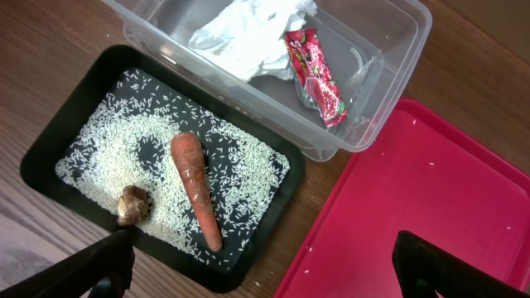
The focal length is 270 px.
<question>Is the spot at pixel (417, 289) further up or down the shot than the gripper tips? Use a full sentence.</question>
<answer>The spot at pixel (417, 289) is further down in the shot.</answer>
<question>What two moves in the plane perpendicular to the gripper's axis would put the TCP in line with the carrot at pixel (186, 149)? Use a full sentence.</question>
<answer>The in-plane displacement from the gripper axis to the carrot at pixel (186, 149) amounts to 8.9 centimeters to the left and 6.2 centimeters down.</answer>
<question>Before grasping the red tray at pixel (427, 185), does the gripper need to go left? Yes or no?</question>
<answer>No.</answer>
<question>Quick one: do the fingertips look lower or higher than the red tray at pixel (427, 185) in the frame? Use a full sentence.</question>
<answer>In the frame, the fingertips appear lower than the red tray at pixel (427, 185).</answer>
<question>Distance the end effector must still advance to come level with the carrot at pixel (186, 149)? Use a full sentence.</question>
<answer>Measured along the approach axis, the fingertips are short of the carrot at pixel (186, 149) by 20.3 centimeters.</answer>
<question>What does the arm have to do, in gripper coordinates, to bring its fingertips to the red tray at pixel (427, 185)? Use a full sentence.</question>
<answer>In the gripper's frame, the offset from the fingertips to the red tray at pixel (427, 185) is 22.8 centimeters to the right, 13.7 centimeters down and 24.4 centimeters forward.</answer>
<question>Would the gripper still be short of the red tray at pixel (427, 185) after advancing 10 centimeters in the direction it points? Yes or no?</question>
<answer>Yes.</answer>
